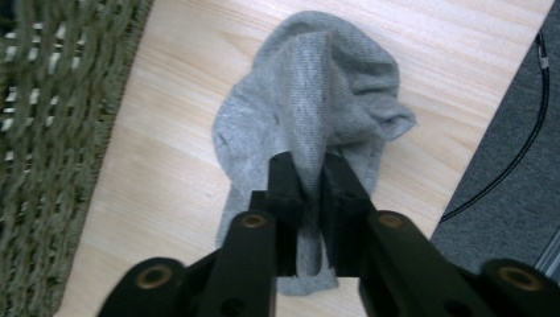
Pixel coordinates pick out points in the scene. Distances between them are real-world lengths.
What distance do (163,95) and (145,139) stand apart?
0.03m

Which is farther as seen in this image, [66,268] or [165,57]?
[66,268]

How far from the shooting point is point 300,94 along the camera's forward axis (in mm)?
90

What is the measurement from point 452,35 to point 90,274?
25.2 cm

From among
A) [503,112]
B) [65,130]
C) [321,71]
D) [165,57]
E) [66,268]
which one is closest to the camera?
[321,71]

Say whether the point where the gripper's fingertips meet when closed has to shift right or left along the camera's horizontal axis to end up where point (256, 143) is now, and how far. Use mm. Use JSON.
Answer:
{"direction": "left", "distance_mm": 20}

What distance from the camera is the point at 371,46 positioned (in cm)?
12.1

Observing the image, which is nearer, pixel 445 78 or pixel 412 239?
pixel 412 239

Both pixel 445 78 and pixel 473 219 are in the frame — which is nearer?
pixel 445 78

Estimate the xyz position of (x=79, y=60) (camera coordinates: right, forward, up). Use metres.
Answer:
(-0.090, 0.128, 0.044)

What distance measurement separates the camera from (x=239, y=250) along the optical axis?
0.201 ft

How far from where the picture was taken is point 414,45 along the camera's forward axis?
0.14 meters

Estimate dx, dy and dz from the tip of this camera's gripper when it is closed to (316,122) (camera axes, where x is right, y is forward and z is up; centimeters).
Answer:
(0.3, -2.1, 1.8)

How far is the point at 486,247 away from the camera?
2.710 feet

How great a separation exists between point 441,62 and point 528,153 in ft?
2.87

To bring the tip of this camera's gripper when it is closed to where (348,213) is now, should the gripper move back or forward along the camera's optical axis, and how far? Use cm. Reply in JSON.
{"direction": "back", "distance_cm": 3.7}

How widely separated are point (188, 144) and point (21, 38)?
0.08 meters

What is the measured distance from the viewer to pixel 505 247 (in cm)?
81.8

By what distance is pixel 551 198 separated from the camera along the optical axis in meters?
0.78

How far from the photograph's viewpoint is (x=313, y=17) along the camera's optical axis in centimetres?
12.2

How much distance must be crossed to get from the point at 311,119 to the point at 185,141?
0.322 feet

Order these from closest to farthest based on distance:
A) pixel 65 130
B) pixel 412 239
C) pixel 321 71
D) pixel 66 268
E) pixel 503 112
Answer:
pixel 412 239, pixel 321 71, pixel 65 130, pixel 66 268, pixel 503 112

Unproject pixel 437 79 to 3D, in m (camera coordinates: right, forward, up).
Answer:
(0.080, 0.144, 0.039)

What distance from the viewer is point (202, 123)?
0.16 m

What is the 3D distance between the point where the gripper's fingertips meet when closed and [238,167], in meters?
0.05

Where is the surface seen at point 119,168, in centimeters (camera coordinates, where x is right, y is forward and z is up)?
(-9.7, 17.3, -0.6)

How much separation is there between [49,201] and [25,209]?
0.041 feet
